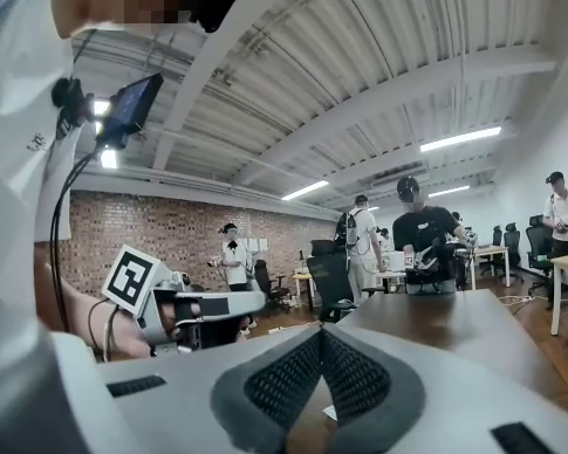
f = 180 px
Question: How far off is the spot at pixel (446, 321) from the spot at pixel (185, 130)?
A) 12.0 meters
B) 6.4 meters
C) 3.4 meters
D) 1.8 meters
Answer: C

Question: Estimate how far from the lens the spot at pixel (472, 332) is.
A) 0.2 meters
B) 0.3 meters
Answer: B

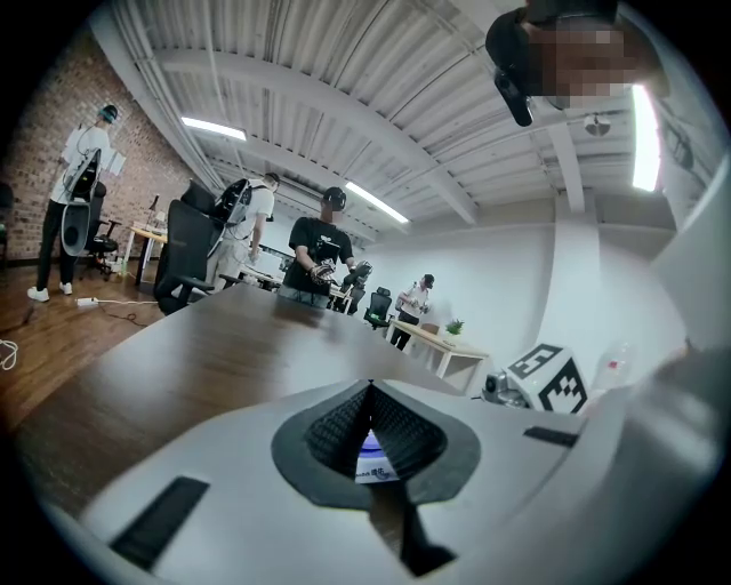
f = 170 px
Question: How far off is the spot at pixel (386, 143) from the spot at pixel (298, 339)?
A) 1.1 meters
B) 4.4 meters
C) 2.2 meters
D) 8.6 meters
Answer: C

Question: Estimate how far from the lens the spot at pixel (506, 338) is.
A) 1.8 meters
B) 3.6 meters
Answer: A

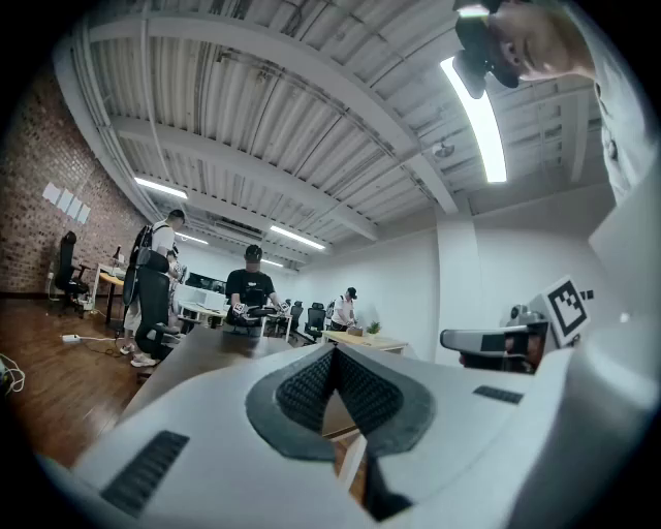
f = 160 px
Question: How far off is the spot at pixel (214, 191) from the spot at pixel (401, 299)?
A) 6.2 meters
B) 4.3 meters
Answer: B

Question: Estimate how far from the lens the spot at pixel (223, 314) is.
A) 1.9 meters
B) 3.7 meters
C) 7.3 meters
D) 1.0 meters
Answer: A

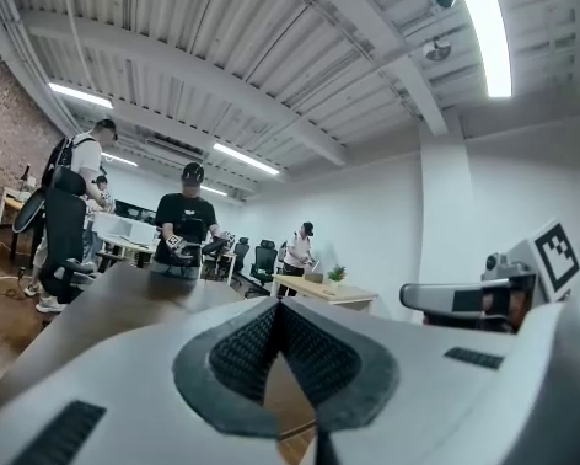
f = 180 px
Question: How far off is the spot at pixel (422, 132) from the spot at pixel (360, 286)?
A) 2.2 meters
B) 3.1 meters
Answer: A

Question: Estimate how far from the lens the spot at pixel (399, 281) is.
A) 0.8 meters
B) 2.1 meters
C) 3.3 meters
D) 1.3 meters
Answer: B

